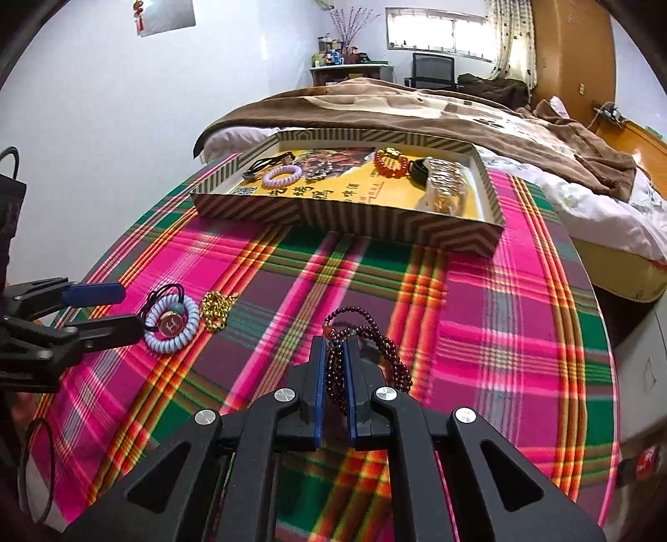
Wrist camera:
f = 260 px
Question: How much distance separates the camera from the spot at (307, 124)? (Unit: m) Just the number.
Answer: 0.654

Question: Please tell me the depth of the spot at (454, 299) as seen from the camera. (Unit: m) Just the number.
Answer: 0.167

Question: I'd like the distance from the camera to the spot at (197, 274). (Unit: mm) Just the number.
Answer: 210

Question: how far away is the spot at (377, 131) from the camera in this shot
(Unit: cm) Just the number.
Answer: 34.9

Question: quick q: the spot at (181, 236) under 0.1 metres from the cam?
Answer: no

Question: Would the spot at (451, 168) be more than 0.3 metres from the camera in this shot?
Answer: no

